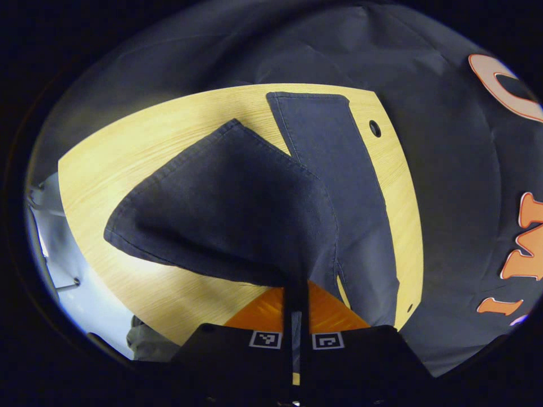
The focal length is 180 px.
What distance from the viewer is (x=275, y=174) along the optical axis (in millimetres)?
250

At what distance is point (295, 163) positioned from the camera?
0.888ft

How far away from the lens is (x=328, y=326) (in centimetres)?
7.0

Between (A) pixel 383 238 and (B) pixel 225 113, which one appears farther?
(A) pixel 383 238

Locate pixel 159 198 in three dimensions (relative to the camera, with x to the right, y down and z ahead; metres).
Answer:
(-0.129, -0.007, 0.178)

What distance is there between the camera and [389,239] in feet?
1.342

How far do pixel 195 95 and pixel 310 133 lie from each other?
219 millimetres

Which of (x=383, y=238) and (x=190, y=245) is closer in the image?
(x=190, y=245)

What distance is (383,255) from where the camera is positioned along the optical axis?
387mm

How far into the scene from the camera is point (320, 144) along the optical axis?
0.317 m

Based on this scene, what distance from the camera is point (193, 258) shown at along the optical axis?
0.598ft

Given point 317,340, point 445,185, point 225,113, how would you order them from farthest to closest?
point 445,185 → point 225,113 → point 317,340

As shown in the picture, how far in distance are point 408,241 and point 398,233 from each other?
11.0cm

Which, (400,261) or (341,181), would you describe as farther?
(400,261)

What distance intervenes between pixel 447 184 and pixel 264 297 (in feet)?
2.297

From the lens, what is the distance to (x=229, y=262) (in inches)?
7.86

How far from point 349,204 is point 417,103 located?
505 mm

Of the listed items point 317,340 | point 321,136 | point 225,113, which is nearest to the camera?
point 317,340

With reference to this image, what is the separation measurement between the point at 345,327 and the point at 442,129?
0.686 m

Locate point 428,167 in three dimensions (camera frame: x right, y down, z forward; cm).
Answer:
(54.8, -15.3, 45.1)

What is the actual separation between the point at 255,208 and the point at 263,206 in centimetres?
1.2

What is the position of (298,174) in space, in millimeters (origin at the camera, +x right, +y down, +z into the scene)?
(41, -50, 268)

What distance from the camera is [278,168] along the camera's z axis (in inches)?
9.99
